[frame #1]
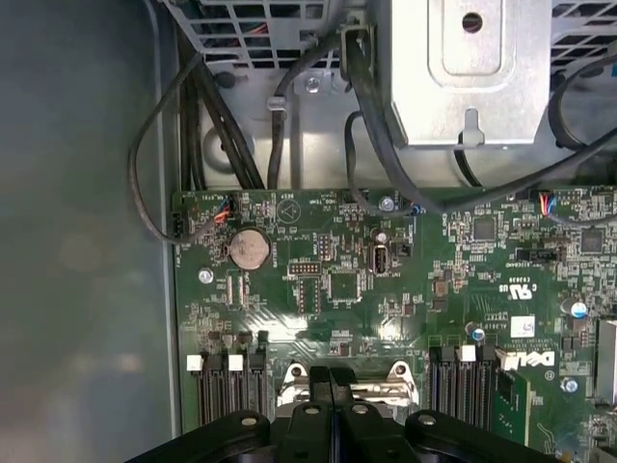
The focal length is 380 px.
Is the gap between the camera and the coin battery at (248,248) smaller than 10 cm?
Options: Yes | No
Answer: No
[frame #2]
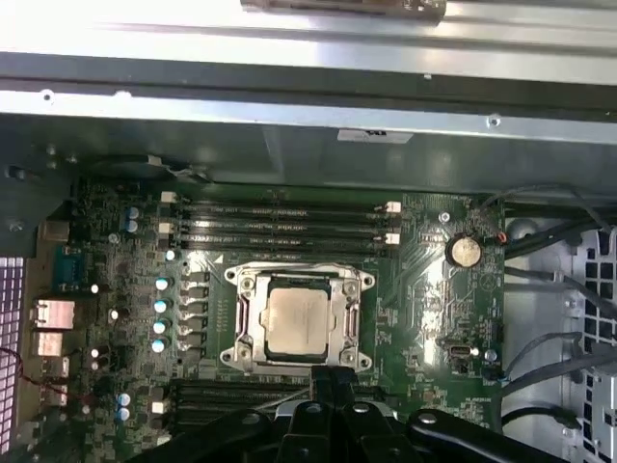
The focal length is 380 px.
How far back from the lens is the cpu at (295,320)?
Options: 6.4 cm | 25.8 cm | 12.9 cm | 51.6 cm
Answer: 25.8 cm
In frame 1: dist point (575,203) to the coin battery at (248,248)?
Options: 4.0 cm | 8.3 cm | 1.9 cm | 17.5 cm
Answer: 17.5 cm
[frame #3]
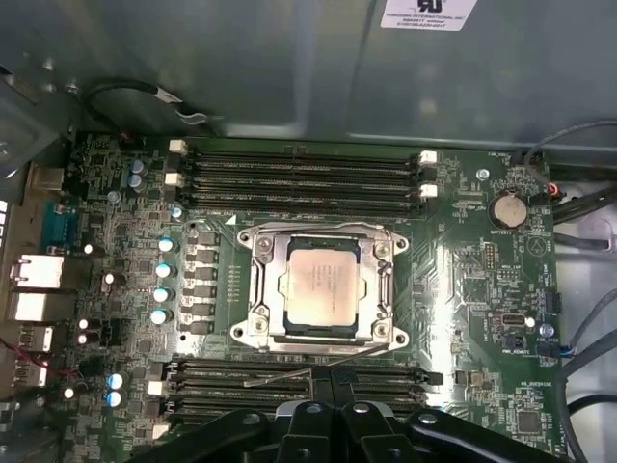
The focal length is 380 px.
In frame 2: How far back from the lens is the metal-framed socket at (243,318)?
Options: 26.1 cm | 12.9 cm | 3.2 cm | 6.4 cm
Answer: 26.1 cm
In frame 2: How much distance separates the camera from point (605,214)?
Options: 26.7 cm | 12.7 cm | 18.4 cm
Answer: 26.7 cm
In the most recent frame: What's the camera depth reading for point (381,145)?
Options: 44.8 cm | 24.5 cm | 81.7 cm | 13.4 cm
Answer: 24.5 cm
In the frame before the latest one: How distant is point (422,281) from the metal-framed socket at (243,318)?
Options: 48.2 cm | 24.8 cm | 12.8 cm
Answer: 12.8 cm
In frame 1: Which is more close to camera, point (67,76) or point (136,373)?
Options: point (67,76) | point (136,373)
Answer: point (67,76)
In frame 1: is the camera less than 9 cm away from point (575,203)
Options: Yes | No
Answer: No
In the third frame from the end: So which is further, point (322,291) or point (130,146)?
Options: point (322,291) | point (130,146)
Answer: point (322,291)
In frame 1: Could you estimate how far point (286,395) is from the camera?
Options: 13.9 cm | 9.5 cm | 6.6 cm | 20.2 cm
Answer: 20.2 cm
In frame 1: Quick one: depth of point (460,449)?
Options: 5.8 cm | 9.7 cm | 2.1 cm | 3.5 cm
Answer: 9.7 cm
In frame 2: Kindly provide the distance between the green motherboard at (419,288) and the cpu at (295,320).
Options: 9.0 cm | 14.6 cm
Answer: 9.0 cm
